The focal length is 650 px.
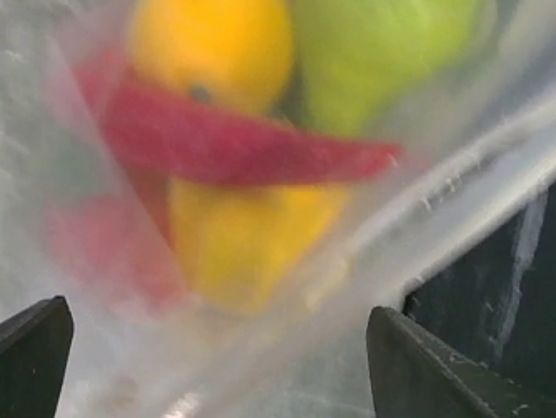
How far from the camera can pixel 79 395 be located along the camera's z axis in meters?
0.328

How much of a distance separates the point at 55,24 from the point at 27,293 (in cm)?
13.6

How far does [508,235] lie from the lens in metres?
0.407

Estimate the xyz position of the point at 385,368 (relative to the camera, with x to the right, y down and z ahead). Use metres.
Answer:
(0.022, 0.033, 0.136)

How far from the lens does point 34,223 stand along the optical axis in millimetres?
321

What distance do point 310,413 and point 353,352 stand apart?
0.143 feet

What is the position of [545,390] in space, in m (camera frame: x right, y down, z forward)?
(0.170, 0.116, 0.417)

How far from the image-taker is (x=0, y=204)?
316 millimetres

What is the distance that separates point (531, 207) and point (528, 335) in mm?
80

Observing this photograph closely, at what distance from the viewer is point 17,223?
318mm

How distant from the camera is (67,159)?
1.069 feet

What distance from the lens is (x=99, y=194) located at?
331 mm

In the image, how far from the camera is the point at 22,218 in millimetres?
319

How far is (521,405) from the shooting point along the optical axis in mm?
91

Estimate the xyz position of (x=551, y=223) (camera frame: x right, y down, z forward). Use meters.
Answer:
(0.171, 0.010, 0.415)

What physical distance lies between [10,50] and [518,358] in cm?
34.2
